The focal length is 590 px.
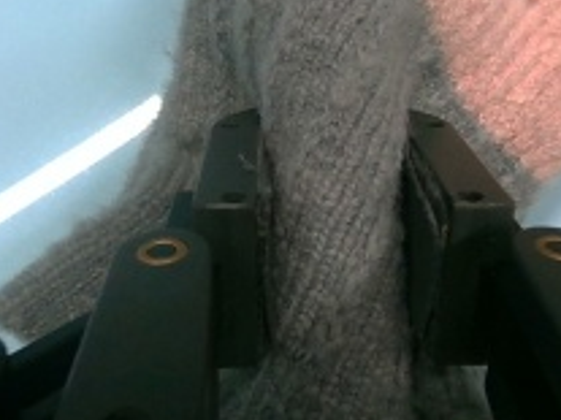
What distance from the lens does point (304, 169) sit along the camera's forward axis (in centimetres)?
8.8

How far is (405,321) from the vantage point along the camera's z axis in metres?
0.089

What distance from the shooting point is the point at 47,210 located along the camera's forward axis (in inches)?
5.45

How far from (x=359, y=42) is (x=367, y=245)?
0.031m

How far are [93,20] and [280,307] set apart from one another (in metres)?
0.096

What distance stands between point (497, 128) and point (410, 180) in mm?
26

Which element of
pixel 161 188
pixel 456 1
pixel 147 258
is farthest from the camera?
pixel 161 188

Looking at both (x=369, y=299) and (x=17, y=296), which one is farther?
(x=17, y=296)

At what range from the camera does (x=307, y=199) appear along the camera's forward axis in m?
0.087

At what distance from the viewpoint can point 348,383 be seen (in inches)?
3.38

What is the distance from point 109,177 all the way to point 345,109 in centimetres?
7.2

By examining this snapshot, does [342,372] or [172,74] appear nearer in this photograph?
[342,372]

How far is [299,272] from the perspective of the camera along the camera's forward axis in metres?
0.086

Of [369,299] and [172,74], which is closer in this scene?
[369,299]

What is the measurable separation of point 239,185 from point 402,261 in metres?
0.027

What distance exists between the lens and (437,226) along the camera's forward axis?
79mm

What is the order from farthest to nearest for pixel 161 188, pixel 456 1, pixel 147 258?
1. pixel 161 188
2. pixel 456 1
3. pixel 147 258

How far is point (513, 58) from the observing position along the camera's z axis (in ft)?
0.329

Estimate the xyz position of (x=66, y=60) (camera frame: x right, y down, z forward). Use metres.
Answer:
(-0.053, -0.037, 0.143)

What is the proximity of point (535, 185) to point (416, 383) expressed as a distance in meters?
0.046

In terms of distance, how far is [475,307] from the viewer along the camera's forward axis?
80 mm

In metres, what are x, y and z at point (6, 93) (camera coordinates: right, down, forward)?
(-0.066, -0.028, 0.141)

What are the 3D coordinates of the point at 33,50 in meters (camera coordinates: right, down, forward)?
(-0.061, -0.039, 0.143)
